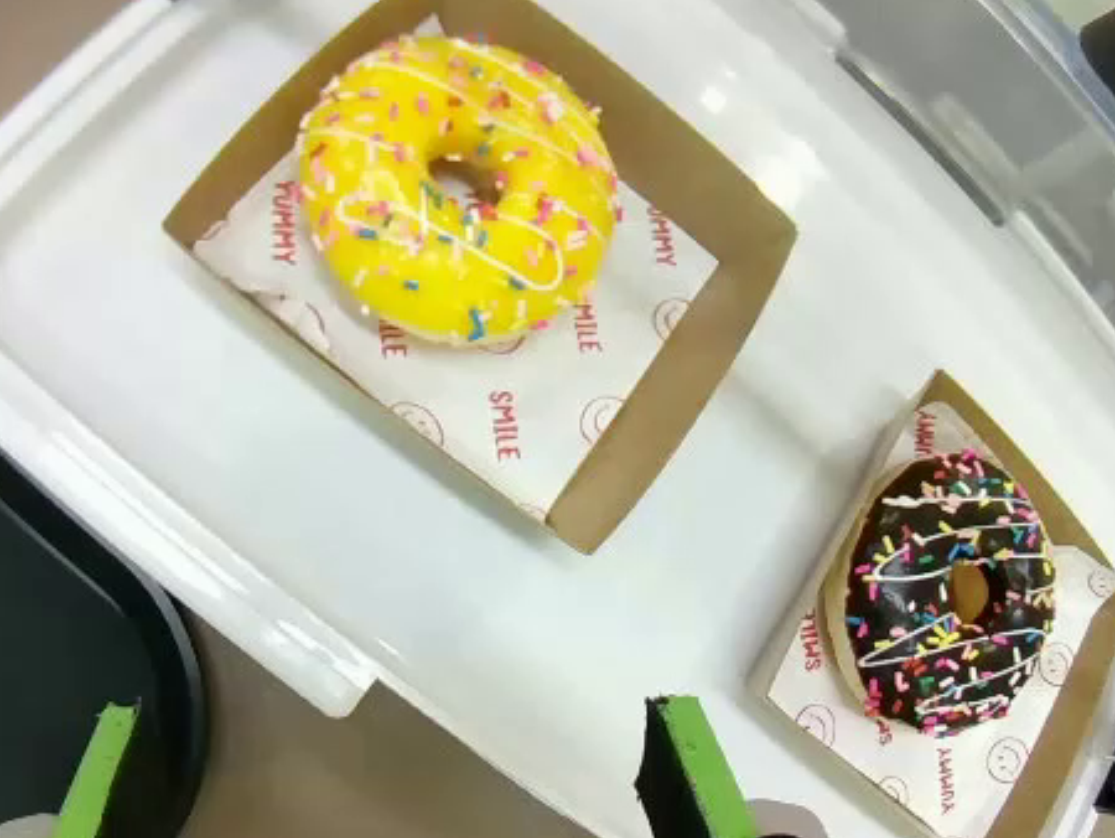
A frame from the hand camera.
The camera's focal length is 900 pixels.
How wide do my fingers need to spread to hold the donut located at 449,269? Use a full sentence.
In reality, the donut located at 449,269 is 8.9 centimetres wide.

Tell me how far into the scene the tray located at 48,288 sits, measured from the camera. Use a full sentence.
The tray located at 48,288 appears at a camera distance of 23.8 centimetres.

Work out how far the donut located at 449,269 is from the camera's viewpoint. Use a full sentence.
Relative to the camera, the donut located at 449,269 sits at a depth of 23.1 centimetres.

